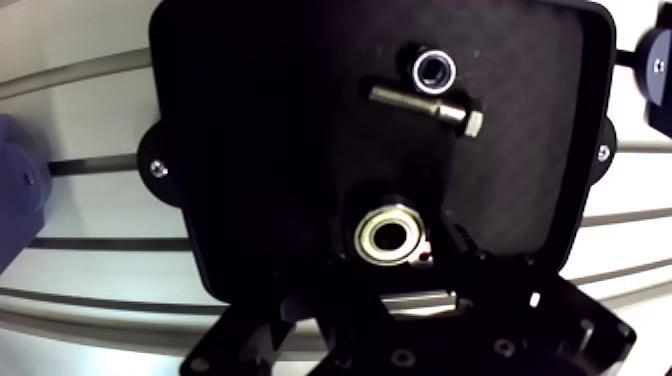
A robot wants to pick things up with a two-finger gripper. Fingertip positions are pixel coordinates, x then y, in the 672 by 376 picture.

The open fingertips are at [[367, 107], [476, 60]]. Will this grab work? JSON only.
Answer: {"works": false, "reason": "slips"}

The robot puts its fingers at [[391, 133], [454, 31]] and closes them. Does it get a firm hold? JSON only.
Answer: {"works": true}

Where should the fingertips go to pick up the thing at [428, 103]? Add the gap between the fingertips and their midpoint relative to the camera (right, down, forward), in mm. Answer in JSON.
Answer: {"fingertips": [[409, 135], [452, 26]], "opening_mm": 50, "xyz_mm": [44, -45, 147]}

